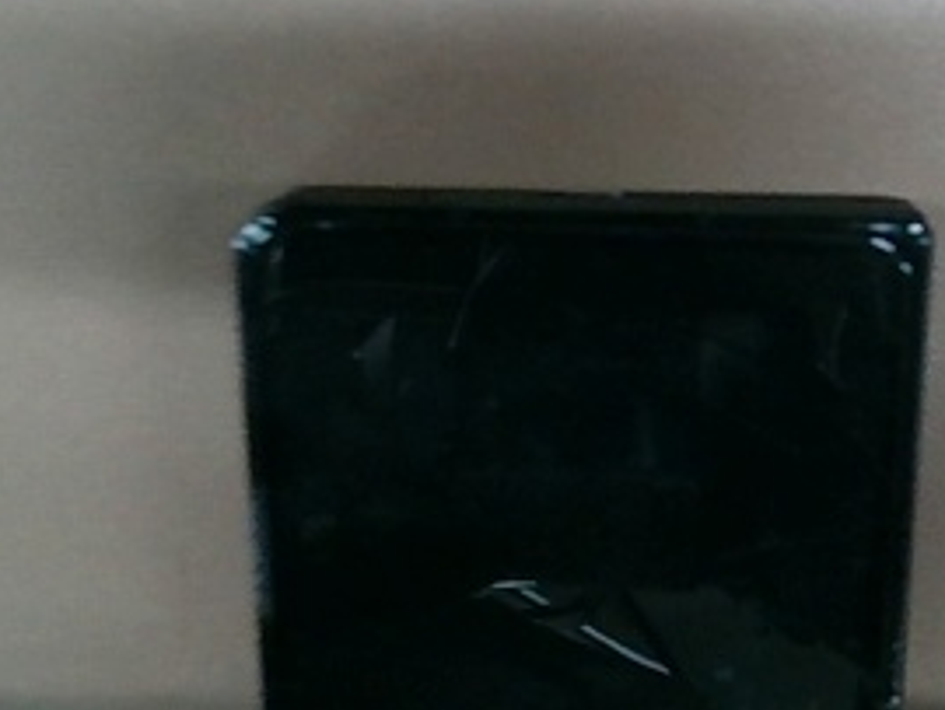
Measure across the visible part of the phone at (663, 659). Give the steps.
Physical span: about 6.9 cm
Opposite edges: (260, 659), (901, 659)
Apparent span = 901 - 260 = 641 px
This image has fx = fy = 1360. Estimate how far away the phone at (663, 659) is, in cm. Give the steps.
Depth = focal length * physical span / apparent span = 1360 * 6.9 / 641 = 14.6 cm
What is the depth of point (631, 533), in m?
0.141
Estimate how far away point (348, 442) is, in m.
0.139
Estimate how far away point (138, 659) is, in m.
0.159
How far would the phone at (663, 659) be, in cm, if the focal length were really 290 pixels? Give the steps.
Depth = focal length * physical span / apparent span = 290 * 6.9 / 641 = 3.1 cm
